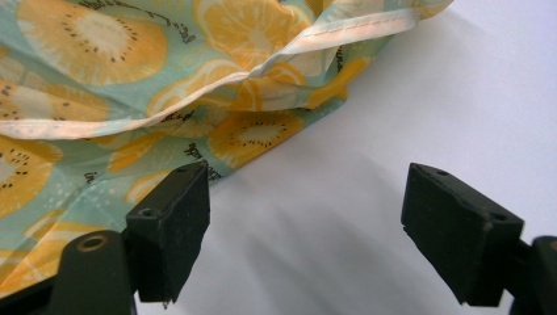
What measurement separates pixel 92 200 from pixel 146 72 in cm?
5.1

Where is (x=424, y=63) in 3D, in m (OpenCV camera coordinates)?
(0.088, -0.056, 0.169)

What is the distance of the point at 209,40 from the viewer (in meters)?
0.11

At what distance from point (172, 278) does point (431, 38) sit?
0.20 m

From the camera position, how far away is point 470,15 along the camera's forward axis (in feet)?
0.63

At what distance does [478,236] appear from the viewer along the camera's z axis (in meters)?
0.06

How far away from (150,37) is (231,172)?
0.06 meters

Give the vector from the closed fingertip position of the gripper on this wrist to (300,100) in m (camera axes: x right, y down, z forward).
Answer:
(0.000, -0.030, 0.006)

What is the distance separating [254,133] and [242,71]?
0.05 m

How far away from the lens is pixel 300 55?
9.3cm

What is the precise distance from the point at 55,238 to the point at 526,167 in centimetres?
20.6

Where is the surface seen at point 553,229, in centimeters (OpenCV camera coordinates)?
(12.4, 3.2, 12.8)

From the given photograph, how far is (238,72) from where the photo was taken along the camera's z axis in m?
0.09

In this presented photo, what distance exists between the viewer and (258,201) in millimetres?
128

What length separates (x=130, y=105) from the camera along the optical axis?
0.309ft

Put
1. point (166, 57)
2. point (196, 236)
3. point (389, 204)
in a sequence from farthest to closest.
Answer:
point (389, 204), point (166, 57), point (196, 236)

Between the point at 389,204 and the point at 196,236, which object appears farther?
the point at 389,204

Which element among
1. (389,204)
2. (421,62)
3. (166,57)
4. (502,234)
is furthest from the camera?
(421,62)

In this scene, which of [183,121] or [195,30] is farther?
[183,121]

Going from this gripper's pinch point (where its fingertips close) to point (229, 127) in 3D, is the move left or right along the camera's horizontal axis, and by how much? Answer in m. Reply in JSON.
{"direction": "left", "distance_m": 0.032}

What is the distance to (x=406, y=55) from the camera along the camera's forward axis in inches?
6.76

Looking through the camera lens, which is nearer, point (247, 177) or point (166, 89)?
point (166, 89)

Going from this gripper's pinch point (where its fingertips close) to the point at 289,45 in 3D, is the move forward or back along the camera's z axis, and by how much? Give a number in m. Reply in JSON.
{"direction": "back", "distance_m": 0.030}

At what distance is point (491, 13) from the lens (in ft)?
0.63

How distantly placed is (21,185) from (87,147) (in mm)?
25

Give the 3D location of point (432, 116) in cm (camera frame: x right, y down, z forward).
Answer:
(8.3, -2.2, 15.2)

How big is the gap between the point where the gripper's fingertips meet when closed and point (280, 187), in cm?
2.1
